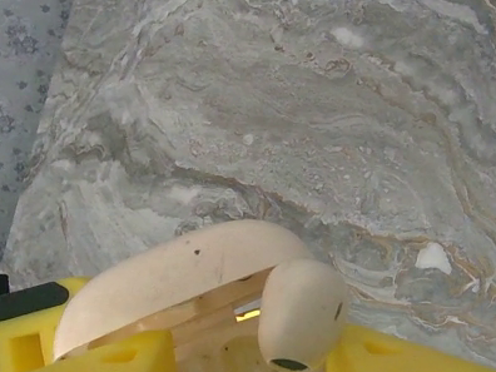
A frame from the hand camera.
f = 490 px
The in-plane displacement between the gripper axis and the earbud amounts to 0.8 centimeters to the right and 1.9 centimeters up.
The charging case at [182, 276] is located 2.1 centimeters from the end effector's fingertips.
